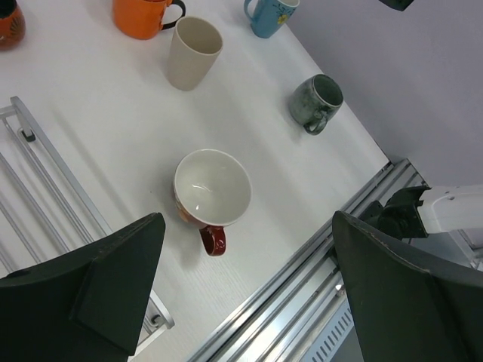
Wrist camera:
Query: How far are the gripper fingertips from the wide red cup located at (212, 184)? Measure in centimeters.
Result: approximately 32 centimeters
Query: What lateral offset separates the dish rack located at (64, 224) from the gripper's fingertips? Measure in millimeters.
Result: 231 millimeters left
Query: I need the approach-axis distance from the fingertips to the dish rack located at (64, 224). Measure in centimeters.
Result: approximately 11 centimeters
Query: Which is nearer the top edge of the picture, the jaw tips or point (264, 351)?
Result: the jaw tips
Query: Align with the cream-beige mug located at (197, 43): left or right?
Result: left
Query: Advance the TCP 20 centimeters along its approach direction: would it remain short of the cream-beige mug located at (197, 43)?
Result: yes
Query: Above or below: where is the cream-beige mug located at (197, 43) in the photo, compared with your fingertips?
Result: above
